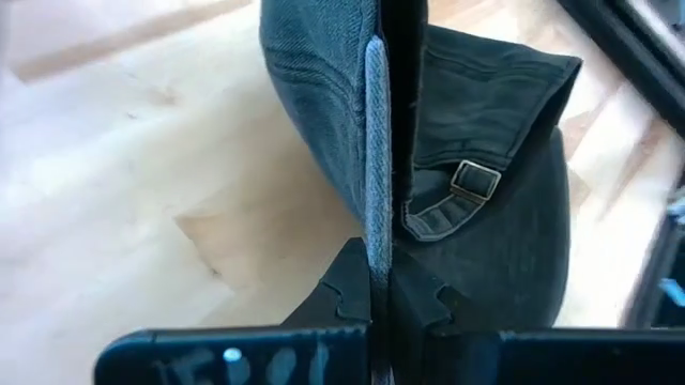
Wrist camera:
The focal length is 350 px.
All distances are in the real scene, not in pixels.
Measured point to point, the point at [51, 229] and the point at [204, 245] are 2.3 inches apart.
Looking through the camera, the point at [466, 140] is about 7.5 inches away.
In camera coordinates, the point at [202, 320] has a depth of 5.8 inches.
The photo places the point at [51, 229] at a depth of 5.4 inches.
